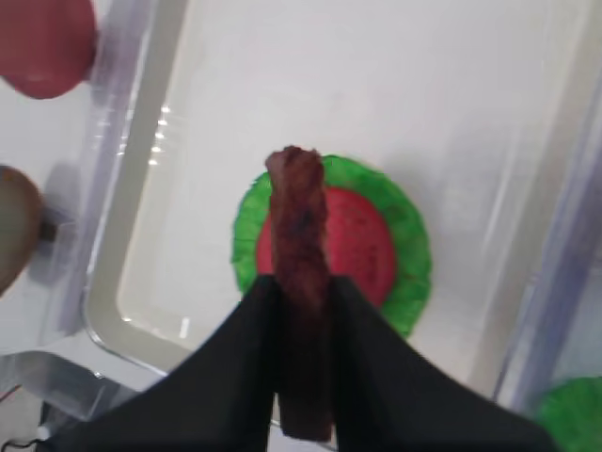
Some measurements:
Which one is closer to the lens, the point at <167, 244> or the tomato slice at <366, 250>, in this image? Use a full sentence.
For the point at <167, 244> versus the tomato slice at <366, 250>, closer to the camera is the tomato slice at <366, 250>.
From where this photo was taken, how far away is the point at <299, 216>? Use a full sentence.
The range from the camera to the point at <299, 216> is 11.3 centimeters.
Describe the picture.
A dark gripper with a long reddish-brown item at its tip is over a pale tray holding a round red piece on a frilly green one, with other red, brown and green items around the edges.
How far away from the viewer does the point at <264, 386> sit? Use a full sentence.
From the lens, the point at <264, 386> is about 8.6 centimeters away.
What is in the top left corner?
A rounded red object
Quick one: depth of the point at <431, 29>? Use a full sentence.
The depth of the point at <431, 29> is 27.2 centimeters.
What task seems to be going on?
Stacking food items, perhaps a burger
